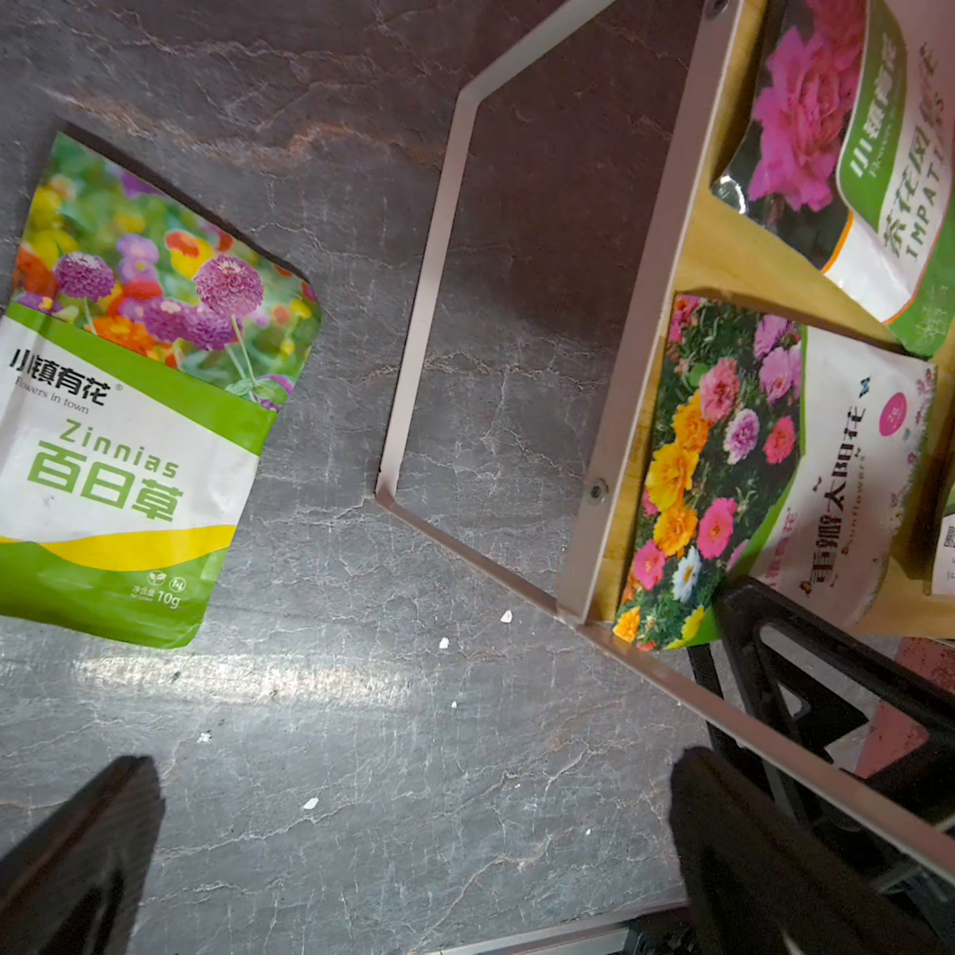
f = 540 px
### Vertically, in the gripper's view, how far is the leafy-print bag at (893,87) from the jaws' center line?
Just 11.3 cm up.

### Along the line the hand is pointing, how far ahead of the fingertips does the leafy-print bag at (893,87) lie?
About 13.4 cm along the axis.

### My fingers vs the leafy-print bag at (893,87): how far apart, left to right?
Roughly 14.7 cm right for the leafy-print bag at (893,87).

